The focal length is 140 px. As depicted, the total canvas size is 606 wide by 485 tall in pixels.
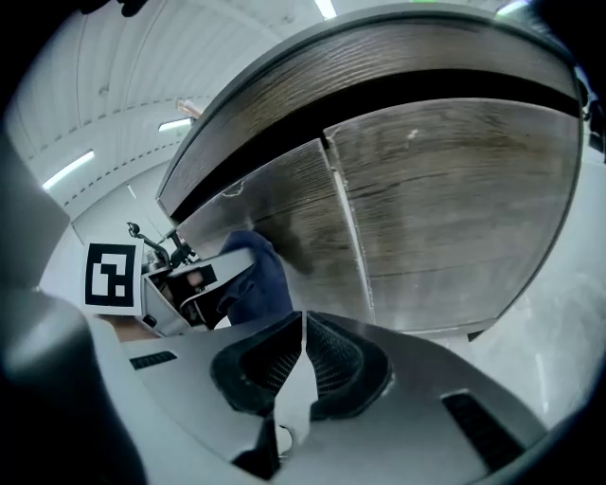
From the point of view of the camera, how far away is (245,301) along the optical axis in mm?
172

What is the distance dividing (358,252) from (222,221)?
0.22 metres

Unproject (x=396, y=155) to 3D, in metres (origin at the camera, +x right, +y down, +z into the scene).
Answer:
(0.080, -0.075, 0.102)

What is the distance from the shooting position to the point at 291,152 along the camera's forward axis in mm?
127

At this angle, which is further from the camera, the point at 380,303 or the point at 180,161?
the point at 380,303

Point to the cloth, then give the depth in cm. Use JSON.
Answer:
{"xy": [258, 276], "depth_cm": 18.6}

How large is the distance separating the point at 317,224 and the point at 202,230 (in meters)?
0.24

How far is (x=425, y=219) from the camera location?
0.412ft

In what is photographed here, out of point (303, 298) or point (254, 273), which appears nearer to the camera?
point (254, 273)

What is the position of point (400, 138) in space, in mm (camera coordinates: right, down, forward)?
(80, -86, 92)

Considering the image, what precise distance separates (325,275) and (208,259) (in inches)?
6.67

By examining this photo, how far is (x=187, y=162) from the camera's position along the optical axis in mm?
159

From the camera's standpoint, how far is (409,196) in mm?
119

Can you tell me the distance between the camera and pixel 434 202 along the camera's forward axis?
0.368ft

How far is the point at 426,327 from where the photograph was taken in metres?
0.26

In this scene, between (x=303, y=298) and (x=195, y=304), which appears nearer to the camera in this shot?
(x=195, y=304)

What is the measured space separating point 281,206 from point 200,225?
0.19 meters

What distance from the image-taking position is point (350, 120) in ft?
0.31
